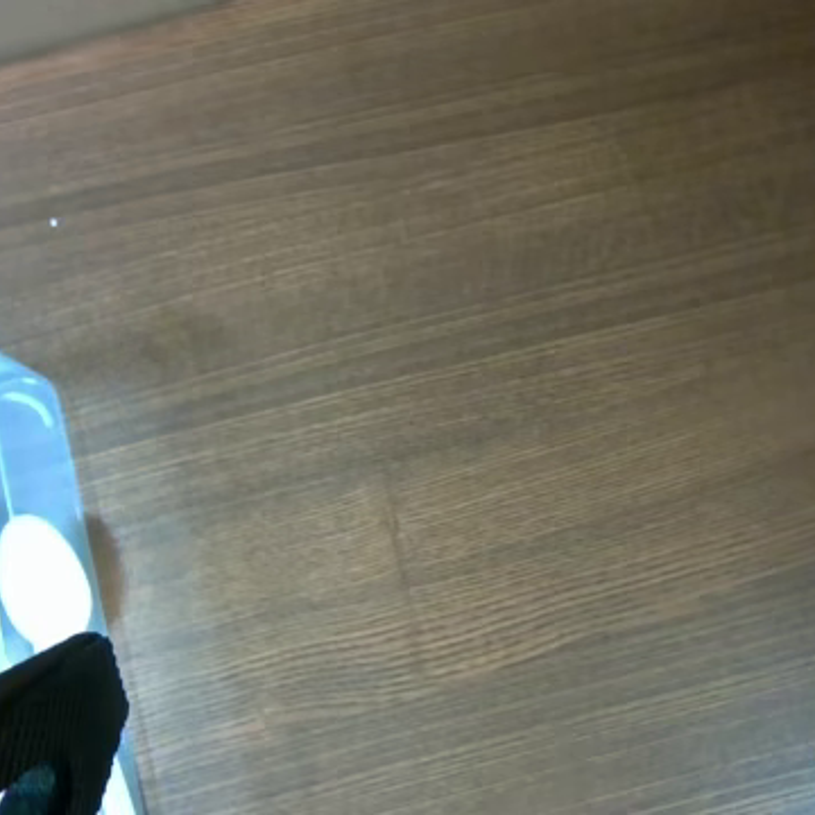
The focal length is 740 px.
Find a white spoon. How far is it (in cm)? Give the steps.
Position in the image: (46, 598)
Opposite edges: (1, 596), (77, 560)
Span in pixels = sqrt((77 - 1)**2 + (596 - 560)**2) = 84 px
Actual span ~ 3.6 cm
Distance from the camera = focal length * actual span / span in pixels = 740 * 3.6 / 84 = 31.7 cm
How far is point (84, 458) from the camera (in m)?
0.354
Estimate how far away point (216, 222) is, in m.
0.382
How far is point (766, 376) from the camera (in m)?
0.360
